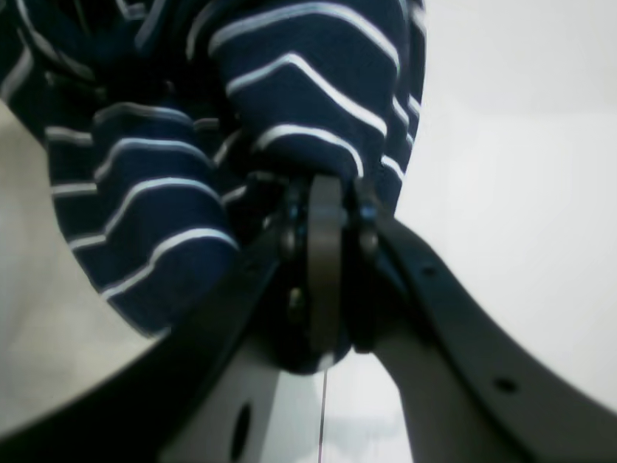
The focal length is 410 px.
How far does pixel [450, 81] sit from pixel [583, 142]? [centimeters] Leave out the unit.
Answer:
11.3
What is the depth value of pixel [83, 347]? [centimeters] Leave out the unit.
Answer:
22.8
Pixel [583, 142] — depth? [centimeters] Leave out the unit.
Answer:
28.4
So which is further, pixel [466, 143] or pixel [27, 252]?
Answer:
pixel [466, 143]
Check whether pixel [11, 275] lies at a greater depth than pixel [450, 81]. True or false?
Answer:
false
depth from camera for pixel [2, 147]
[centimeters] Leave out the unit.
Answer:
22.4
